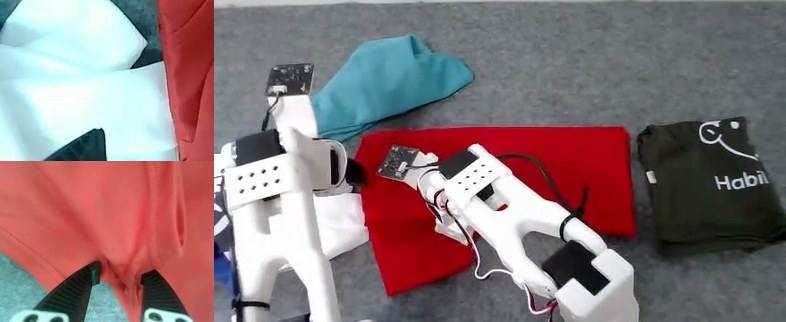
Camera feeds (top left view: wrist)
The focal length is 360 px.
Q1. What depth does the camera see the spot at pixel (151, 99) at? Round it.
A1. around 0.18 m

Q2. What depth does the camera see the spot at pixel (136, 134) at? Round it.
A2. around 0.18 m

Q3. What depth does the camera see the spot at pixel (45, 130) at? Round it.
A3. around 0.17 m

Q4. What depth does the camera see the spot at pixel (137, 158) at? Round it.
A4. around 0.19 m

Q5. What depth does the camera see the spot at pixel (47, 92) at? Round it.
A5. around 0.17 m

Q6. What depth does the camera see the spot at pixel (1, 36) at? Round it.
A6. around 0.19 m

